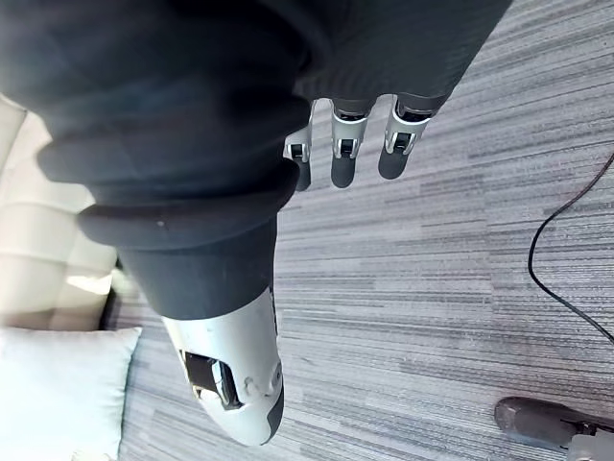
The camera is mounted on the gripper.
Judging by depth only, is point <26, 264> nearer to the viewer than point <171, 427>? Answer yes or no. No
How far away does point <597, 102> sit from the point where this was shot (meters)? About 0.530 metres
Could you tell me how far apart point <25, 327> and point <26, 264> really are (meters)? About 0.217 metres
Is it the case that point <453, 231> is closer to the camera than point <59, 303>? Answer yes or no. Yes
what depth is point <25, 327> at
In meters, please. About 0.997 metres
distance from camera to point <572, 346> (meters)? About 0.481 metres
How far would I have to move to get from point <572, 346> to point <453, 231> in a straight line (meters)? About 0.269 metres
